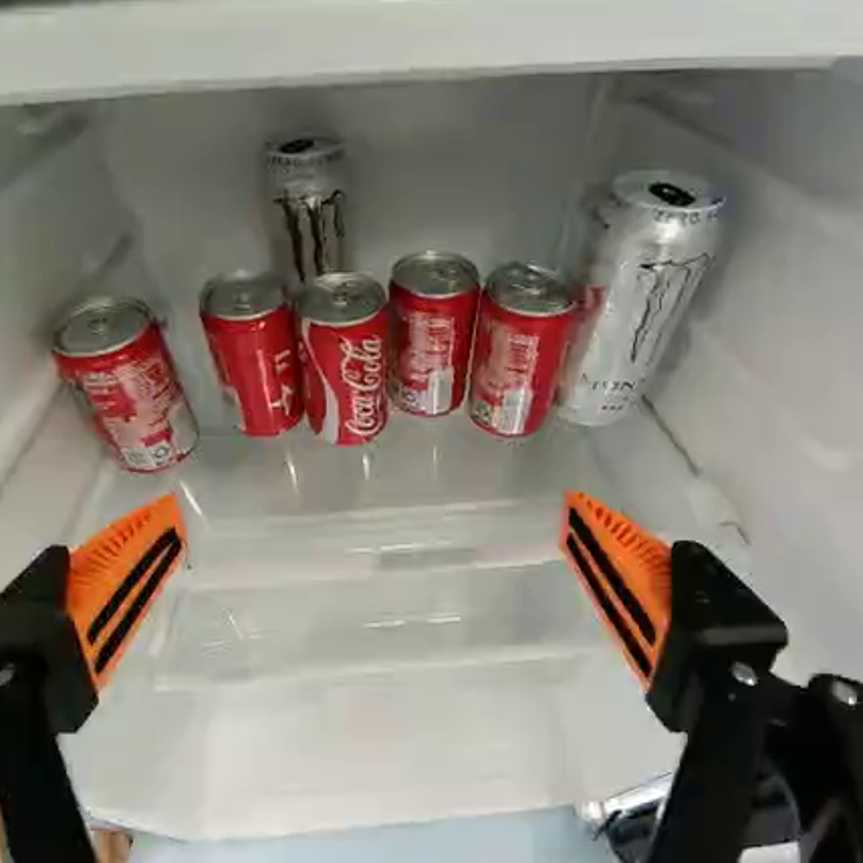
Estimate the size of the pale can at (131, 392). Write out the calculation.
True span ≈ 11.0 cm
Edges: (87, 304), (168, 466)
Apparent span = √((168 - 87)² + (466 - 304)²) = 181 px
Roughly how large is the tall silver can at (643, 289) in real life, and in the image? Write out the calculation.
True span ≈ 14.8 cm
Edges: (622, 415), (663, 172)
Apparent span = √((663 - 622)² + (415 - 172)²) = 246 px
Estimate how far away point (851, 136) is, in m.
0.195
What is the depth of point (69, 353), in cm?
25.7
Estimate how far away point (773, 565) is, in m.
0.260
